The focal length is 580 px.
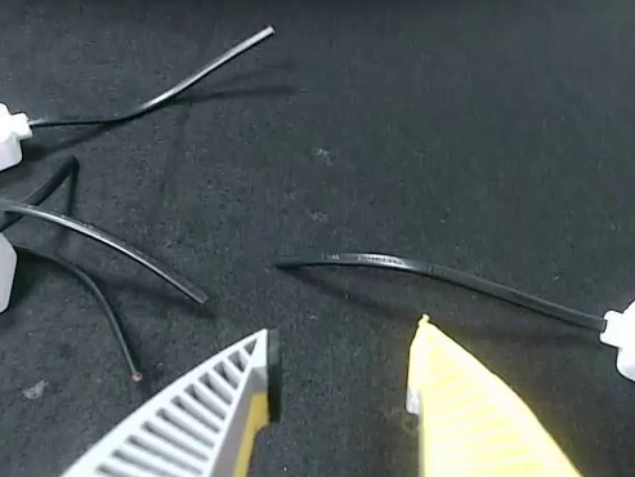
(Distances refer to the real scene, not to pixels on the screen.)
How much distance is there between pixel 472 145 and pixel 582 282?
83 mm

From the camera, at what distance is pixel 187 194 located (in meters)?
0.257

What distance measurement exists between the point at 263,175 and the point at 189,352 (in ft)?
0.299

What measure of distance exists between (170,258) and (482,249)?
127 mm

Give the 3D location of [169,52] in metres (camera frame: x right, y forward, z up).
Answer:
(-0.082, 0.321, 0.103)

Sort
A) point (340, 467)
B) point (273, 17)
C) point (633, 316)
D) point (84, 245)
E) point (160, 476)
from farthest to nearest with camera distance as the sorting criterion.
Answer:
1. point (273, 17)
2. point (84, 245)
3. point (633, 316)
4. point (340, 467)
5. point (160, 476)

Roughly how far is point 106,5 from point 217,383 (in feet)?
1.014

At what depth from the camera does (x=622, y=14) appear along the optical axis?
346 millimetres

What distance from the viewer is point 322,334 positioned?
216mm

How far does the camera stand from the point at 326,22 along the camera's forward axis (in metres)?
0.340

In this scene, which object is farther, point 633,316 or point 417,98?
point 417,98

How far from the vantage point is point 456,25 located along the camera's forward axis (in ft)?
1.111

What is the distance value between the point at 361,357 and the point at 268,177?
0.319 feet

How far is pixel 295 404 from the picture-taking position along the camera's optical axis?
7.85 inches

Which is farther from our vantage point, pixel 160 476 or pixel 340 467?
pixel 340 467

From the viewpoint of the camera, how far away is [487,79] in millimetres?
309

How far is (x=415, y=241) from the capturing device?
24.3 cm

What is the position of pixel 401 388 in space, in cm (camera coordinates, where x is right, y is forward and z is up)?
(2.9, 20.3, -5.2)

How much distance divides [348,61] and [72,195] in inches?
6.26

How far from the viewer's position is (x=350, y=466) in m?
0.187

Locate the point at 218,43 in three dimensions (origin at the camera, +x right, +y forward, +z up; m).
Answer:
(-0.056, 0.327, 0.109)

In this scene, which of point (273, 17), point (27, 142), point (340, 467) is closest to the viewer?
point (340, 467)

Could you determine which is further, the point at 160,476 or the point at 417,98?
the point at 417,98
